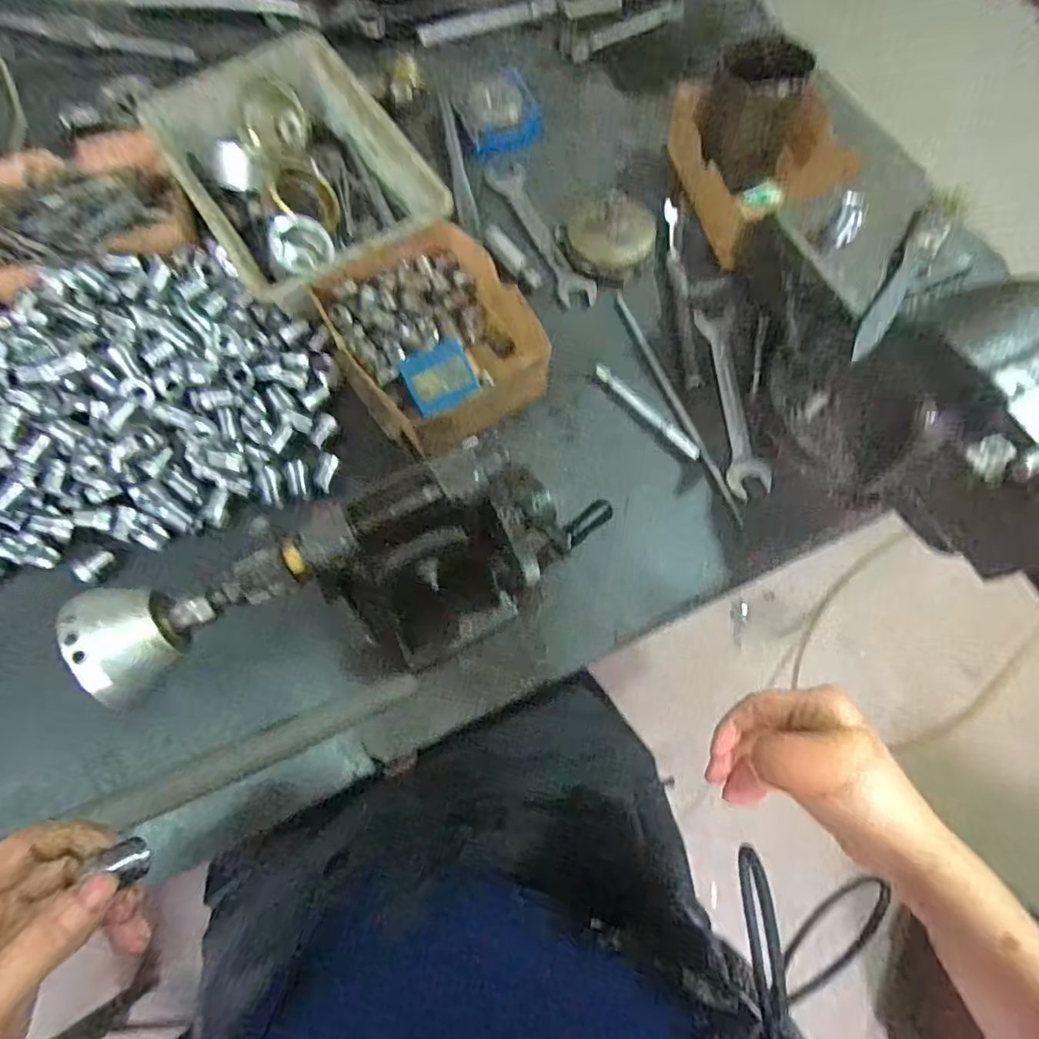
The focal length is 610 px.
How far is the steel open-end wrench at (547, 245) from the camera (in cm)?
55.4
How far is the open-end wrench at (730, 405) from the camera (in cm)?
49.4
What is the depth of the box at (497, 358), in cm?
48.4
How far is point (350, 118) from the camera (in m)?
0.497
